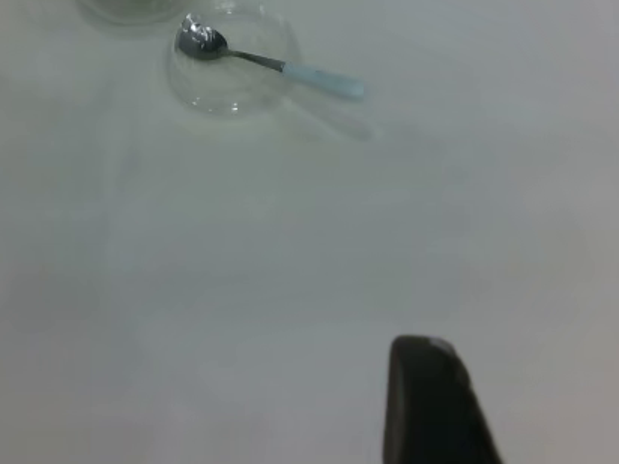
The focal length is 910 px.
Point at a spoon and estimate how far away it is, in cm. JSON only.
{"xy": [197, 38], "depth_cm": 59.4}
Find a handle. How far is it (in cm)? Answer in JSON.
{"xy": [341, 86], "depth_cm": 55.1}
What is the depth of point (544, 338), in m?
0.470
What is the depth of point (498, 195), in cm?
51.4
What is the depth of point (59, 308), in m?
0.509
